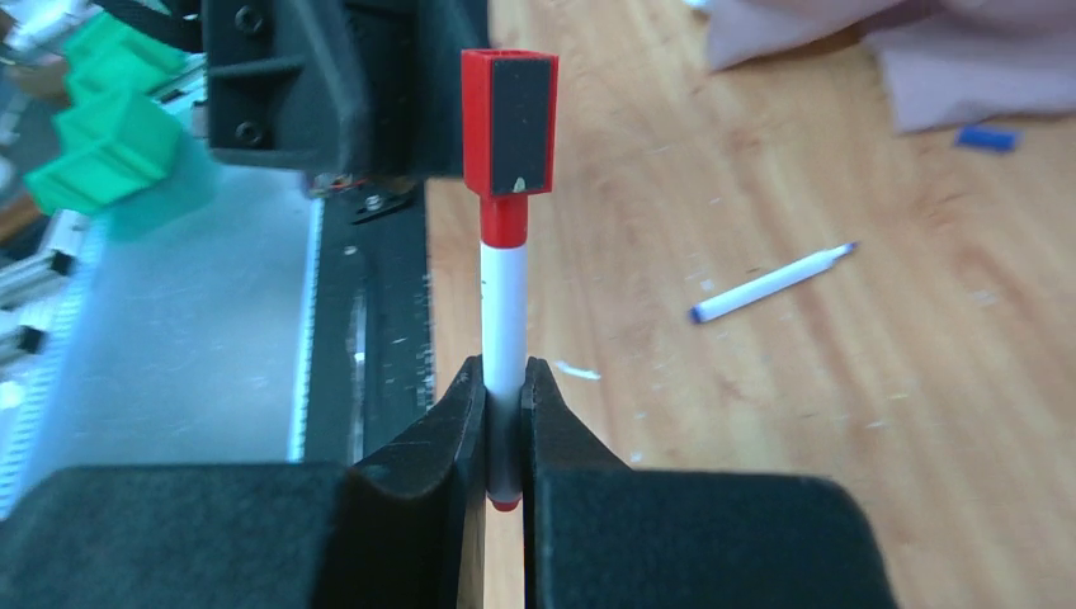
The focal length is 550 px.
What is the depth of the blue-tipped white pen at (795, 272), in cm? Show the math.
Real size ≈ 11.2 cm
Edge pixels: (692, 317), (855, 246)
Apparent size = sqrt((855 - 692)^2 + (317 - 246)^2) = 178 px
Distance = focal length * real size / apparent size = 550 * 11.2 / 178 = 34.6 cm
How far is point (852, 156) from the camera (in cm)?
37.7
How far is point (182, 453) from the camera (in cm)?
47.2
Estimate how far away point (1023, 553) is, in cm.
25.4
